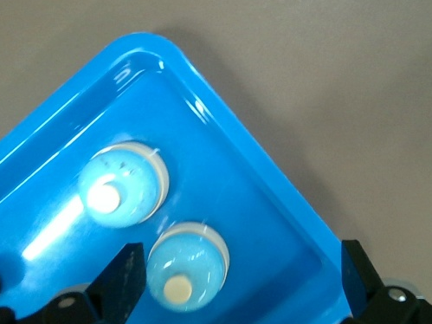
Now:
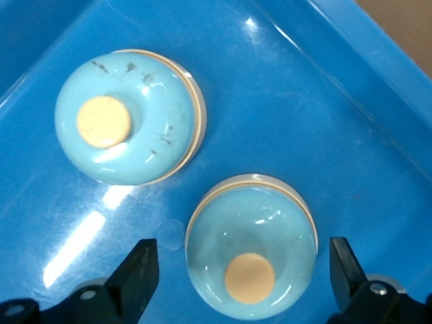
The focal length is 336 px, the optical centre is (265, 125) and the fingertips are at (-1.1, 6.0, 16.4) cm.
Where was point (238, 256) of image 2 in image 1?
[173, 276]
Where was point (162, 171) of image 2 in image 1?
[137, 221]
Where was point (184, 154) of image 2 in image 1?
[151, 211]
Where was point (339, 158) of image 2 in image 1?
[249, 218]
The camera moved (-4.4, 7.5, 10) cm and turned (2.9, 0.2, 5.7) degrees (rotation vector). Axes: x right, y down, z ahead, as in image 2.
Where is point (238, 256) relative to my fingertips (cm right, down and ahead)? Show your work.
In image 1: (173, 276)
Lens distortion: small
Corrected for the turn = (173, 276) rotated by (-2.9, -0.2, -5.7) degrees = (186, 306)
Shift in x = 186 - 238 = -52 px
Pixels from centre = 186 - 265 = -79 px
Depth = (focal length * move right - pixels from centre * move ahead) / shift = (336 * (-4.4) - (-79) * 10) / (-52) = (-1478.4 - (-790)) / (-52) = -688.4 / (-52) = 13.2 cm
Right of the camera = (x - centre x) * depth / focal length = (238 - 265) * 13.2 / 336 = -1.1 cm
Down from the camera = (y - centre y) * depth / focal length = (256 - 125) * 13.2 / 336 = 5.1 cm
From the fingertips = (right, down, depth) - fingertips = (-1.1, 5.1, 13.2) - (-1.1, 6.0, 16.4) = (0.0, -0.9, -3.2) cm
Between the fingers? maybe
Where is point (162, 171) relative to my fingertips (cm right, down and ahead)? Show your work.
In image 1: (137, 221)
Lens distortion: small
Corrected for the turn = (137, 221) rotated by (-2.9, -0.2, -5.7) degrees = (145, 252)
Shift in y = 252 - 171 = 81 px
Pixels from centre = 252 - 125 = 127 px
Depth = (focal length * move down - pixels from centre * move ahead) / shift = (336 * 7.5 - 127 * 10) / 81 = (2520 - 1270) / 81 = 1250 / 81 = 15.4 cm
Right of the camera = (x - centre x) * depth / focal length = (162 - 265) * 15.4 / 336 = -4.7 cm
Down from the camera = (y - centre y) * depth / focal length = (171 - 125) * 15.4 / 336 = 2.1 cm
From the fingertips = (right, down, depth) - fingertips = (-4.7, 2.1, 15.4) - (-1.1, 6.0, 16.4) = (-3.6, -3.9, -1.0) cm
Between the fingers? no
